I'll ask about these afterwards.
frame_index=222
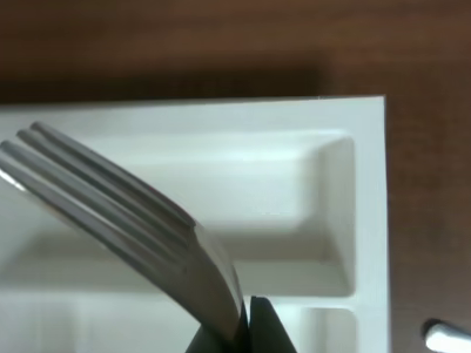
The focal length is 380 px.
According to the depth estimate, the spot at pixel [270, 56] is 27.1 cm from the camera.
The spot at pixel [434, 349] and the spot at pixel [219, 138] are 20.0 cm apart.
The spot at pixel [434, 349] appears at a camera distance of 25.3 cm.
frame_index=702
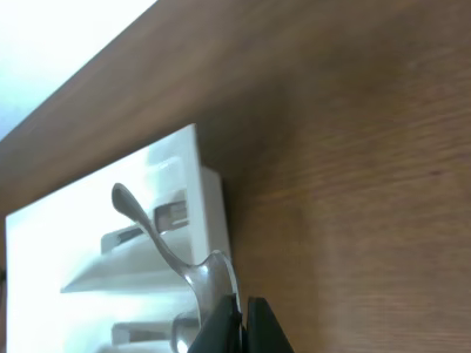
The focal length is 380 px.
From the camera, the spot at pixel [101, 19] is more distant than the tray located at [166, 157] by 14.0 cm.
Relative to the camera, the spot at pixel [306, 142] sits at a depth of 27.2 cm.
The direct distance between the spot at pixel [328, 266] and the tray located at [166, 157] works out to 14.9 cm.
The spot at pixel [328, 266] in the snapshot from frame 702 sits 25.4 cm from the camera.
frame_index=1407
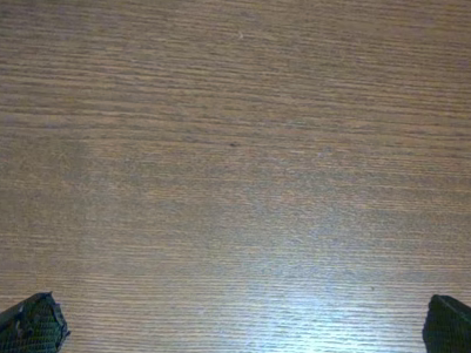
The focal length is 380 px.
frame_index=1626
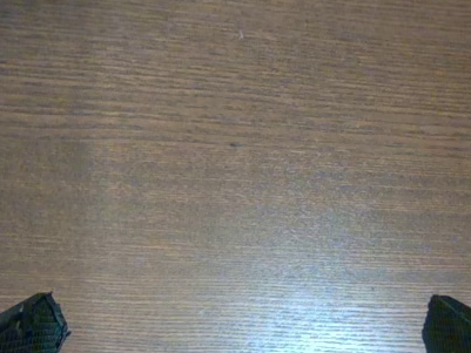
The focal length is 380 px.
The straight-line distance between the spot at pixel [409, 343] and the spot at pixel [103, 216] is 22.2 cm.
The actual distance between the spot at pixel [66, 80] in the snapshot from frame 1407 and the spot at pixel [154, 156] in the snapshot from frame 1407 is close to 6.8 cm.
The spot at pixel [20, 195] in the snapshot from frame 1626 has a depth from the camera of 23.0 cm.
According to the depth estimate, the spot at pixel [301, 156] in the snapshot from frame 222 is 26.3 cm from the camera.
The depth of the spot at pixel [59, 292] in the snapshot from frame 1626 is 23.7 cm.
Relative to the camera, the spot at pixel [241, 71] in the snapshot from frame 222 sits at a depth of 27.4 cm.
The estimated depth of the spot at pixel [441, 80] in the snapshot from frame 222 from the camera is 25.5 cm.
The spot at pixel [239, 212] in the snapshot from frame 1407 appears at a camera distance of 24.2 cm.
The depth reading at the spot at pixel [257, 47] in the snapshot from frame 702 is 31.0 cm.
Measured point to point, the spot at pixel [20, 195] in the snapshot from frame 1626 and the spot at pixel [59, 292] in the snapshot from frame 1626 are 6.4 cm apart.
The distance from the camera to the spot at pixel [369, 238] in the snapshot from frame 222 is 21.3 cm.
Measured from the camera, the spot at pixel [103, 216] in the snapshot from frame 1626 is 23.5 cm away.
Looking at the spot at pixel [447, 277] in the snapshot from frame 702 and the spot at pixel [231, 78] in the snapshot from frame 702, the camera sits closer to the spot at pixel [447, 277] in the snapshot from frame 702.
